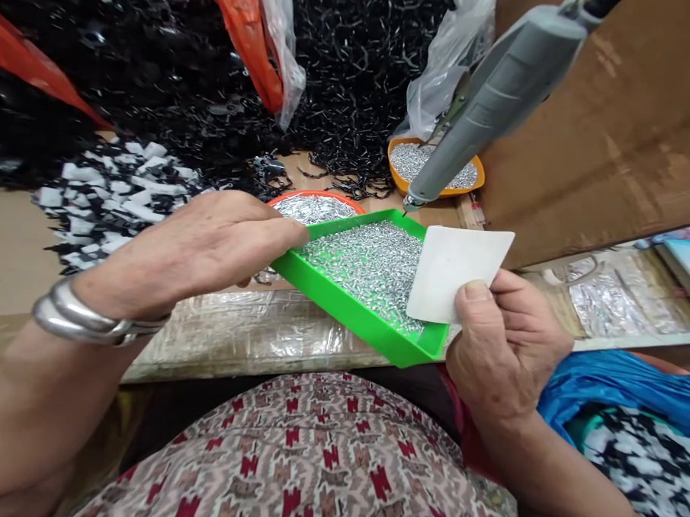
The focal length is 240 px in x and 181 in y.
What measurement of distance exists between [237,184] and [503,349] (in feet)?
1.280

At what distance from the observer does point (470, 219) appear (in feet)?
1.241

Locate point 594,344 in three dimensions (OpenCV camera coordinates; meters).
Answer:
(0.358, 0.164, 0.327)

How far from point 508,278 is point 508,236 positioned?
0.036 m

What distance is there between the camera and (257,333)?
0.943 feet

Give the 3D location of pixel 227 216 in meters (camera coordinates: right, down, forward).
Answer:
(-0.059, -0.028, 0.123)

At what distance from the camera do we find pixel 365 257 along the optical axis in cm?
23.8

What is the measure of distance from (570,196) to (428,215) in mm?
179

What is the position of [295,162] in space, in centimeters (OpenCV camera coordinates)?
(-8.4, -21.7, 41.1)

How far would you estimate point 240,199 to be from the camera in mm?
136

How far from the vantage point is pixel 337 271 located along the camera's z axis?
0.201 meters

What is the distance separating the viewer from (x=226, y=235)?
0.117 m

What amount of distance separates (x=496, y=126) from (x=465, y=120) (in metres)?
0.020

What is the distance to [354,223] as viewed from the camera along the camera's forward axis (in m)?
0.286

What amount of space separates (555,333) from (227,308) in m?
0.314

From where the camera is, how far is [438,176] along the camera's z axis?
0.210 metres

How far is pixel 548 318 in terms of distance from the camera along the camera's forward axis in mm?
137

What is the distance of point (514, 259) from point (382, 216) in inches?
7.70
